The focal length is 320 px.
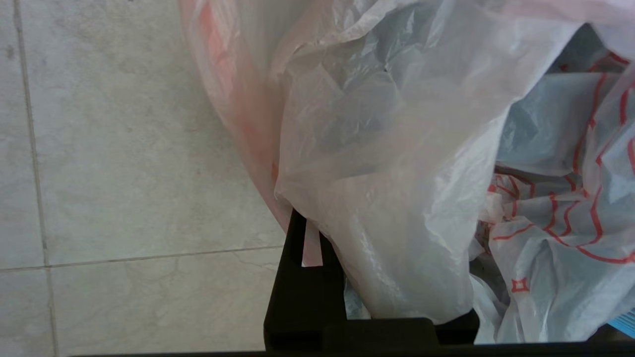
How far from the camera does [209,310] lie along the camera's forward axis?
39.3 cm

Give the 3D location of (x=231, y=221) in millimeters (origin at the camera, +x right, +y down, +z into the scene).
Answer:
(-99, 45, 372)

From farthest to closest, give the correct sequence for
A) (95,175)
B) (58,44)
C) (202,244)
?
(202,244) > (95,175) > (58,44)

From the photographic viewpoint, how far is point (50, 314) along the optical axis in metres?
0.325

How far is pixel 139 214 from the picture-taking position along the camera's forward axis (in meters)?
0.330

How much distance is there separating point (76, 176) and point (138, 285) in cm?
13.2

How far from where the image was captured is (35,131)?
278 millimetres

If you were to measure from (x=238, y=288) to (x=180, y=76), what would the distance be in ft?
0.832

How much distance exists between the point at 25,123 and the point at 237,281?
0.260 metres

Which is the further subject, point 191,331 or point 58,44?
point 191,331

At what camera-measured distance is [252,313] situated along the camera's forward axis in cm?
41.9

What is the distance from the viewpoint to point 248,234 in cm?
38.5

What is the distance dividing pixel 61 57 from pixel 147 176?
122mm

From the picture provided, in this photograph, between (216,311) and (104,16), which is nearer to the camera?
(104,16)

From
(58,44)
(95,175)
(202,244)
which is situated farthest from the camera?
(202,244)

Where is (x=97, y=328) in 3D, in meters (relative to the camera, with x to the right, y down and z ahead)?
(-0.239, 0.160, 0.348)

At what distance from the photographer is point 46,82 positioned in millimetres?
272

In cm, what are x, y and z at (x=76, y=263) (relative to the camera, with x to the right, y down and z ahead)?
(-24.2, 8.1, 32.0)

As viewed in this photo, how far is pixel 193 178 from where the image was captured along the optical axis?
0.342 metres

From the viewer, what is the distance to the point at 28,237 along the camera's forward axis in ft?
0.978

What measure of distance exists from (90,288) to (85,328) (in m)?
0.049

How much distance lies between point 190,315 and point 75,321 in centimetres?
11.4

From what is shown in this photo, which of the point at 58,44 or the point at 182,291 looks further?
the point at 182,291
